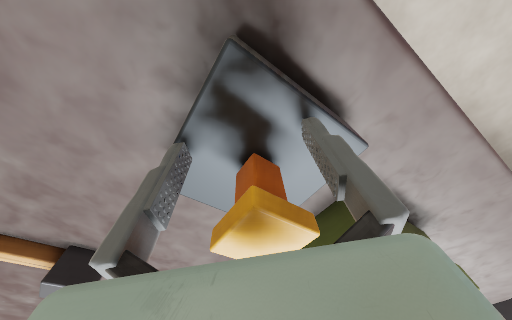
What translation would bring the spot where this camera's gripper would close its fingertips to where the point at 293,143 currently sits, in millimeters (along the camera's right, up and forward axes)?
(37, -1, 11)

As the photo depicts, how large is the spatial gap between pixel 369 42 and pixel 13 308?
30.31 inches

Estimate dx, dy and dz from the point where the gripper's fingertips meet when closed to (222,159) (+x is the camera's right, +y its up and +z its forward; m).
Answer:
(-0.018, -0.013, 0.017)

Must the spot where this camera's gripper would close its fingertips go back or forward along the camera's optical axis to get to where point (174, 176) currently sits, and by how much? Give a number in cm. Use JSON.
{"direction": "back", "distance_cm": 2.5}

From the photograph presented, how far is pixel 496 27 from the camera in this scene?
923 mm

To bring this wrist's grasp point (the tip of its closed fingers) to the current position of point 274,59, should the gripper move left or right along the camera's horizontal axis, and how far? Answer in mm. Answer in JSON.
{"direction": "right", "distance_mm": 23}

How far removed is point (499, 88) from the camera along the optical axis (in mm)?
1100

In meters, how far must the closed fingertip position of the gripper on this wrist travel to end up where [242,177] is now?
0.027

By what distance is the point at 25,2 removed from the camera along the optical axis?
4.93 inches

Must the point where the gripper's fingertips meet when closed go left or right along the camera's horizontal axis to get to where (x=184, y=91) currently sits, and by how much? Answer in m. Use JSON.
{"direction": "left", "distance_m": 0.053}

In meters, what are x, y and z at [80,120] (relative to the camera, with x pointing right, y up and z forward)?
(-0.160, 0.036, 0.173)

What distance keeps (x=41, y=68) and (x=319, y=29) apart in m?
0.215

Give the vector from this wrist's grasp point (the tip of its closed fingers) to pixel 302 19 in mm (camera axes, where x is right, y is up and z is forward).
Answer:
(42, 88, 3)

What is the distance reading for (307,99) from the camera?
12.7 centimetres

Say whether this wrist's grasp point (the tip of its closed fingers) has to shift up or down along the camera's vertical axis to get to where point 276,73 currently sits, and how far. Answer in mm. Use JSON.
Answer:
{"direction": "up", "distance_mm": 40}

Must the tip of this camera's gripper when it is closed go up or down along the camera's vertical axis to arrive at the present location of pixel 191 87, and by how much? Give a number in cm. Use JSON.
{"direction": "up", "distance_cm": 4.7}

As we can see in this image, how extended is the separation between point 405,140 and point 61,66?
12.54 inches

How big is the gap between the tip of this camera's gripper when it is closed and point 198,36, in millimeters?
85

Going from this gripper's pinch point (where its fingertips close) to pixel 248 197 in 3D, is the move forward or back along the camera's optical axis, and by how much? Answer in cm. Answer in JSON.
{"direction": "back", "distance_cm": 4.3}

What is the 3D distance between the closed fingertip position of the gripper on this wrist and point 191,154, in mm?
45
